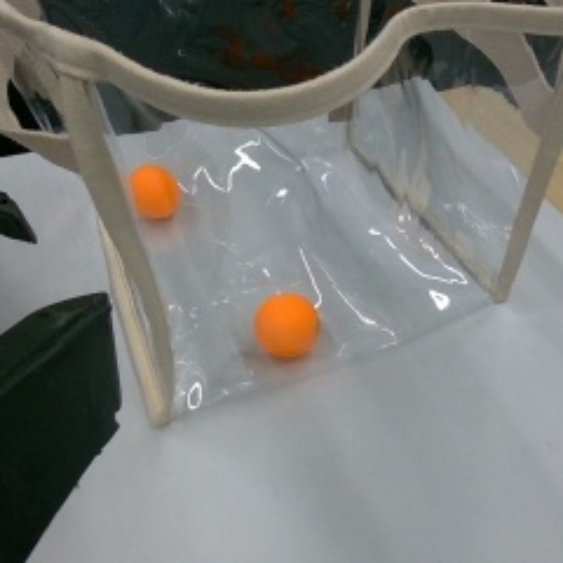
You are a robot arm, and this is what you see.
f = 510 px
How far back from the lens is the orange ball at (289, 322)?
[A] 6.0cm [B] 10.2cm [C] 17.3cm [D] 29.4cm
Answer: [D]
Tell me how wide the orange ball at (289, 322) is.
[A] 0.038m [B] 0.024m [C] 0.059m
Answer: [A]
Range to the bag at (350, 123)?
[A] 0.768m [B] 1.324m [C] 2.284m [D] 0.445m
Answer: [D]
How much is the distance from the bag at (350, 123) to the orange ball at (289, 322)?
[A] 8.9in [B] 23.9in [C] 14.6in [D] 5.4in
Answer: [A]
